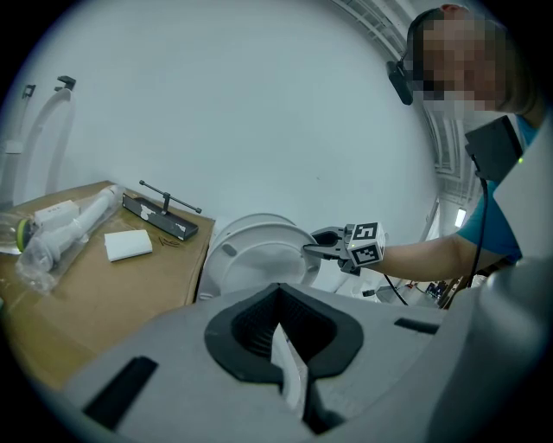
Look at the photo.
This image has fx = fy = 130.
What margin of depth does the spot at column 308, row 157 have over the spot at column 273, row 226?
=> 29.2 cm.
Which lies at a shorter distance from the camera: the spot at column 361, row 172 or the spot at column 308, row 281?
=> The spot at column 308, row 281.
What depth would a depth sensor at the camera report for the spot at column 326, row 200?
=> 71.0 cm.
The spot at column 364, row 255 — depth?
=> 24.4 cm.
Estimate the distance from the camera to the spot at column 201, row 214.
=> 53.5 cm.
